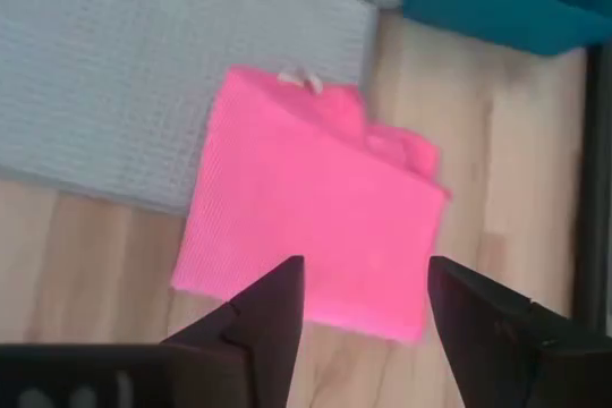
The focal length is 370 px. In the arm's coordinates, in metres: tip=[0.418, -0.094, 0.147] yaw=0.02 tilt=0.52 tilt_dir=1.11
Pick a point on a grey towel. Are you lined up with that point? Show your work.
Grey towel: at (162, 92)
Spot straight below the gripper: (290, 253)
Offset right in the picture ≈ -0.089 m
Offset up in the picture ≈ 0.109 m
Picture right, in the arm's axes = (cos(yaw), sin(yaw)) = (cos(0.02), sin(0.02)) = (1.000, 0.020)
Picture up, in the arm's axes = (-sin(yaw), cos(yaw)) = (-0.020, 1.000)
Move = offset right · picture right + offset up · picture up = -0.089 · (1.000, 0.020) + 0.109 · (-0.020, 1.000) = (-0.091, 0.107) m
New position = tip + move = (0.418, -0.094) + (-0.091, 0.107) = (0.327, 0.013) m
Distance to move = √((-0.091)² + 0.107²) = 0.140 m
Lined up (within 0.02 m)? 0.140 ≥ 0.02, so no
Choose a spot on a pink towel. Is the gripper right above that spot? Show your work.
Pink towel: at (313, 245)
Spot straight below the gripper: (290, 253)
Offset right in the picture ≈ 0.015 m
Offset up in the picture ≈ 0.006 m
Picture right, in the arm's axes = (cos(yaw), sin(yaw)) = (cos(0.02), sin(0.02)) = (1.000, 0.020)
Picture up, in the arm's axes = (-sin(yaw), cos(yaw)) = (-0.020, 1.000)
Move = offset right · picture right + offset up · picture up = 0.015 · (1.000, 0.020) + 0.006 · (-0.020, 1.000) = (0.015, 0.006) m
New position = tip + move = (0.418, -0.094) + (0.015, 0.006) = (0.433, -0.088) m
Distance to move = √(0.015² + 0.006²) = 0.016 m
Lined up (within 0.02 m)? 0.016 < 0.02, so yes
